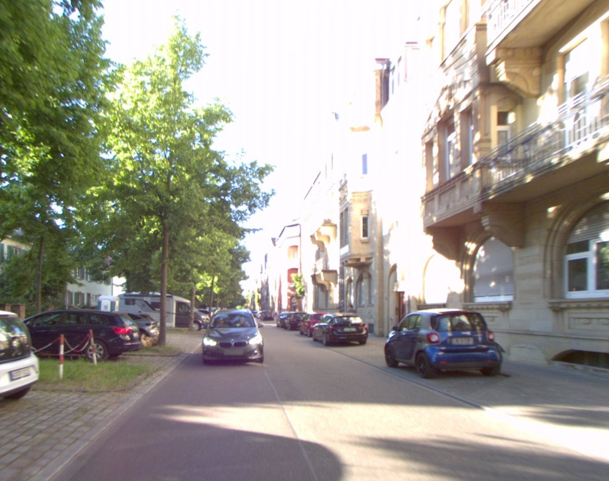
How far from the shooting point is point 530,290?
36.7 ft

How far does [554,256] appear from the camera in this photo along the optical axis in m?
10.7

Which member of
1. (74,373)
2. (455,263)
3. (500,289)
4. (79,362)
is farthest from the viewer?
(455,263)

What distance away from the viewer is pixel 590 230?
10.0m

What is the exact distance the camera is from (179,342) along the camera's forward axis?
18313 mm

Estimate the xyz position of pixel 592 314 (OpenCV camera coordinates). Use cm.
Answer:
(584, 165, 929)

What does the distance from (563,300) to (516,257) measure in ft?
5.94

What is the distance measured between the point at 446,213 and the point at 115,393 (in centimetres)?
1075

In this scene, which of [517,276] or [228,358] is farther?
[517,276]

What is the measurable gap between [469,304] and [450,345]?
18.0ft

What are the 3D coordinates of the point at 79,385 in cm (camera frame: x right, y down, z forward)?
(-452, 286, 693)

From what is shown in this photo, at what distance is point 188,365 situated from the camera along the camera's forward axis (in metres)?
11.3

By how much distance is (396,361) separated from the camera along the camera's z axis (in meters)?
10.4

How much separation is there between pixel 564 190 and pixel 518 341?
3859 millimetres

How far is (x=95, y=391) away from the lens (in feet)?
21.9

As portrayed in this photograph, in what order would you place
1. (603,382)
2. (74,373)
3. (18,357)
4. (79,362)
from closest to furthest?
(18,357), (74,373), (603,382), (79,362)

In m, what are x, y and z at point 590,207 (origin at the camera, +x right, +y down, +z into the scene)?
(5.92, -0.56, 9.94)

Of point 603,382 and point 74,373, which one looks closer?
point 74,373

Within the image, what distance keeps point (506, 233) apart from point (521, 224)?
43cm

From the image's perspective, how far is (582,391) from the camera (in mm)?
8397

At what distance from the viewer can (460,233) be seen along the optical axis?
1449 cm

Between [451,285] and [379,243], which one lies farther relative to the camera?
[379,243]

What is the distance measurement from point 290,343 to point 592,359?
1292 centimetres
